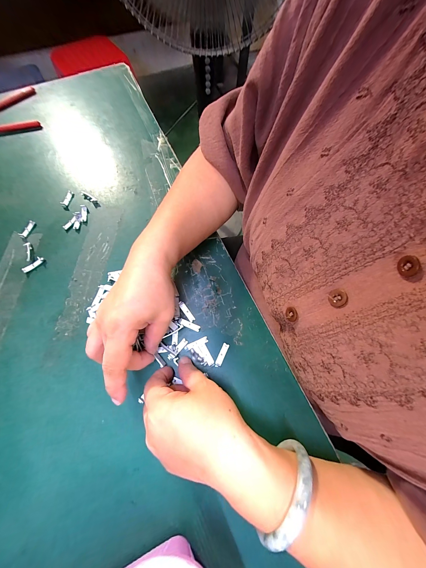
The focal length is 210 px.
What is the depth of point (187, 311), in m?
0.264
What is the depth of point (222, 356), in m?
0.246
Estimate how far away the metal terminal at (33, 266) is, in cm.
28.8
